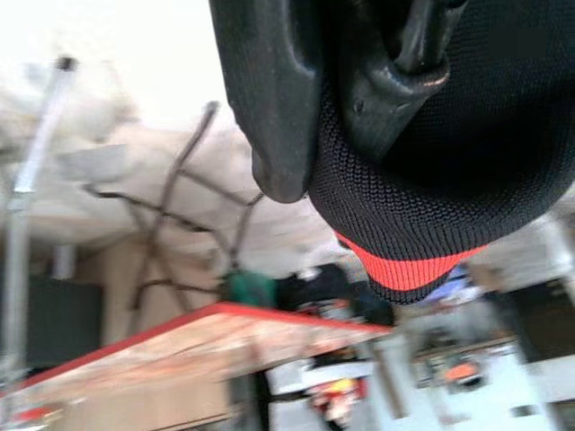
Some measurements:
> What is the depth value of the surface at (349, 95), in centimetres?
6.5 centimetres
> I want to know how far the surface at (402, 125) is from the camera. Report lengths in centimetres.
6.6 centimetres
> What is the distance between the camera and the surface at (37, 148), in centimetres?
81.2 centimetres
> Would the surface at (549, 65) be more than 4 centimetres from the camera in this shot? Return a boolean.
True
